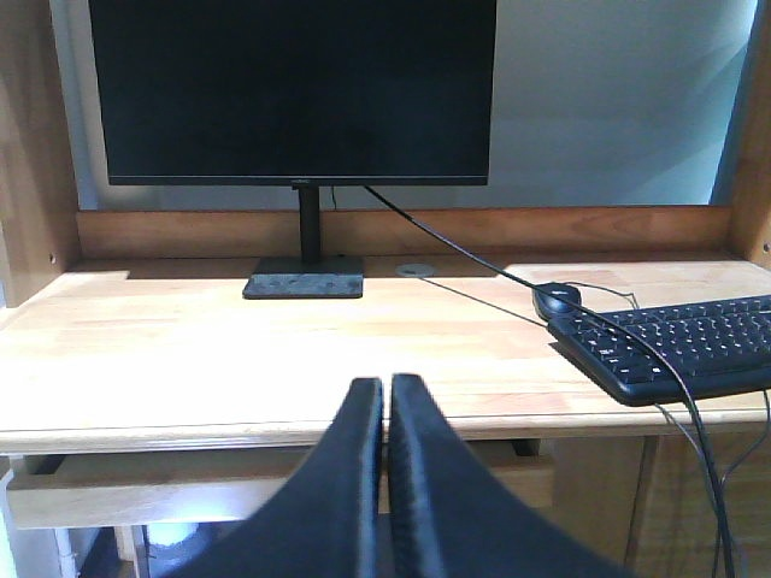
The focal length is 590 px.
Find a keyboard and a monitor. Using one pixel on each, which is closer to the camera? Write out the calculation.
Keyboard: pixel (675, 343), depth ≈ 67.1 cm
Monitor: pixel (295, 90), depth ≈ 83.0 cm
Comparison: 67.1 < 83.0
Answer: keyboard
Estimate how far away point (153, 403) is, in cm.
58.3
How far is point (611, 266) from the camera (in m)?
1.006
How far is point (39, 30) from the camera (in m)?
0.867
